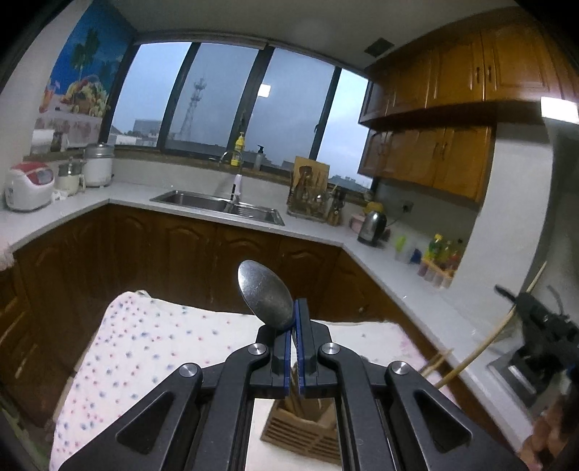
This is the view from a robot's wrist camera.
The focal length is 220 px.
distance camera to the dotted cloth at (145,348) (feet)	1.1
line length the slatted wooden utensil holder at (300,428) to pixel (275,78) (feet)	6.9
the knife rack at (311,188) depth (from camera) (feet)	5.1
the sink at (217,203) distance from lens (feet)	4.9
measured depth of the L-shaped counter at (318,232) (feet)	4.5
farther one between the slatted wooden utensil holder at (300,428) and the metal spoon at (264,292)	slatted wooden utensil holder
pixel (338,270) depth value (feet)	4.3
nearer item, pixel (284,143) vs pixel (415,197)	pixel (415,197)
